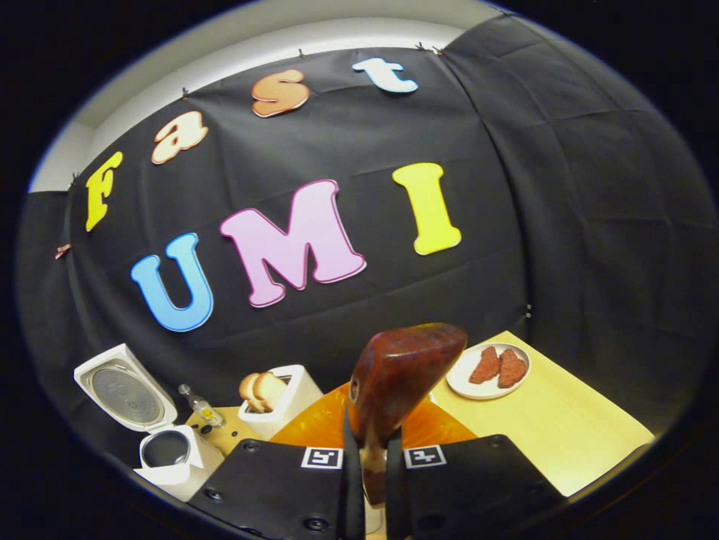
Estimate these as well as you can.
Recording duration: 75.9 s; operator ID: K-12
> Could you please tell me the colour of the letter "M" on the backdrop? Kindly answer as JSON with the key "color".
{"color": "light purple"}
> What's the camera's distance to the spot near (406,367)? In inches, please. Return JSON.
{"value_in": 2.4}
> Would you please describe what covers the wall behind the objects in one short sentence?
The wall is covered with dark cloth that has large, colourful letters on it.
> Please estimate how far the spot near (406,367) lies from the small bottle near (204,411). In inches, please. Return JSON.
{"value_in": 29.4}
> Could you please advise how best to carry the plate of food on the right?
Keep it level, please.
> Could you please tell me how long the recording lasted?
75.9 s
